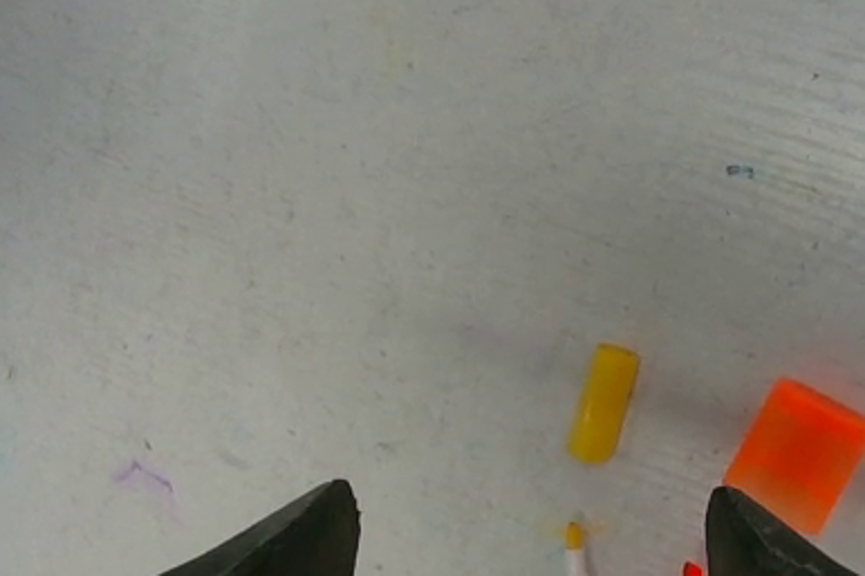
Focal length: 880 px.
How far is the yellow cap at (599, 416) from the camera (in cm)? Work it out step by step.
Actual size ≈ 3.3 cm
Opposite edges: (586, 463), (619, 347)
Size in pixels = √((619 - 586)² + (463 - 347)²) = 121 px
Depth = focal length × actual size / size in pixels = 880 × 3.3 / 121 = 24.0 cm
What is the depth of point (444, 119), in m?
0.242
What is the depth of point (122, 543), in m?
0.313
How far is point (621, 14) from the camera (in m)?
0.220
